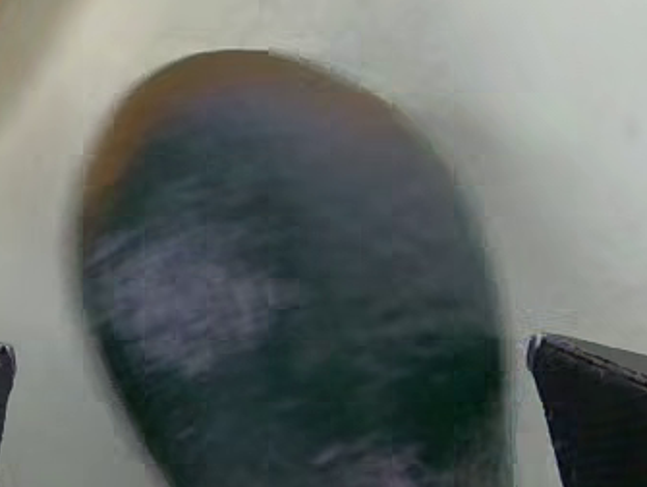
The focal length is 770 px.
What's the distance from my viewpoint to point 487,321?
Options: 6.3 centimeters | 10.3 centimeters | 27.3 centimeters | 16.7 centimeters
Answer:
10.3 centimeters
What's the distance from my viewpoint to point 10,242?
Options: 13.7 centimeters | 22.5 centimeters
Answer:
13.7 centimeters
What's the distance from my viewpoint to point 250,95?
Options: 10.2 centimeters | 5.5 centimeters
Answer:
10.2 centimeters
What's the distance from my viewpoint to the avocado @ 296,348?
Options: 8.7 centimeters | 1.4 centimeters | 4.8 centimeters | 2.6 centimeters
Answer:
8.7 centimeters
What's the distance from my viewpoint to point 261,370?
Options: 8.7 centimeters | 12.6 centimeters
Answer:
8.7 centimeters
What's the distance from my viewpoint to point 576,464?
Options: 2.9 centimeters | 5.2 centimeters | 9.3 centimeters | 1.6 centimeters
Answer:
9.3 centimeters
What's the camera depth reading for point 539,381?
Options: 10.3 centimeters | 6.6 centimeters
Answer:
10.3 centimeters
